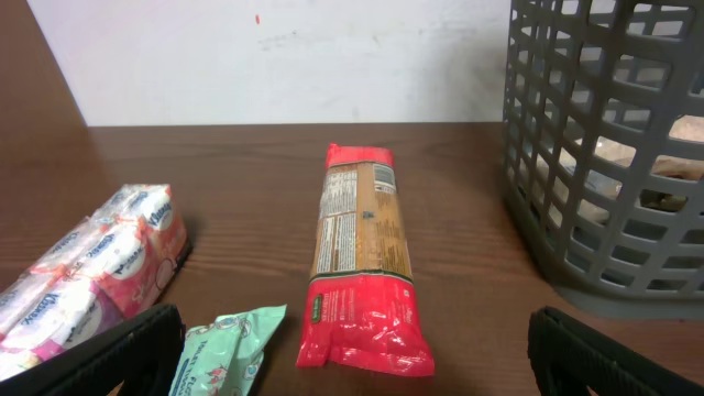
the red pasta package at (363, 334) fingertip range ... 16.0 cm
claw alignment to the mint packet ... left 7.7 cm, then down 10.5 cm
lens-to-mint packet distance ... 20.8 cm
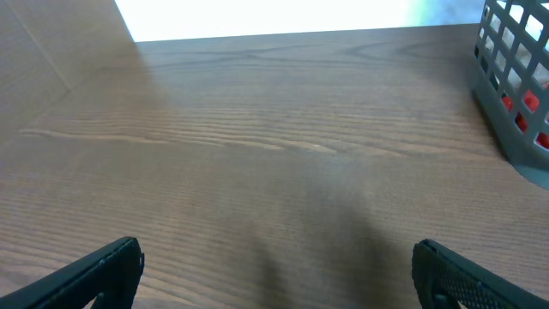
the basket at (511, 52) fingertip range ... 29.5 cm
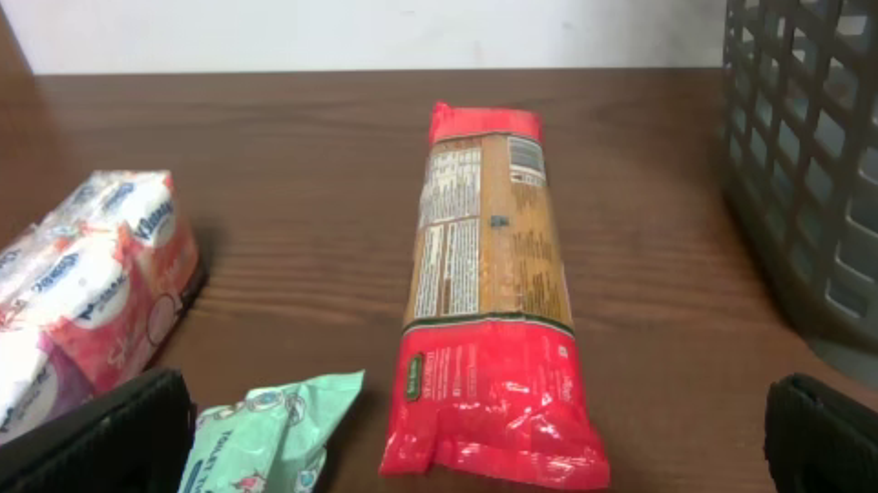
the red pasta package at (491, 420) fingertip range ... 16.0 cm
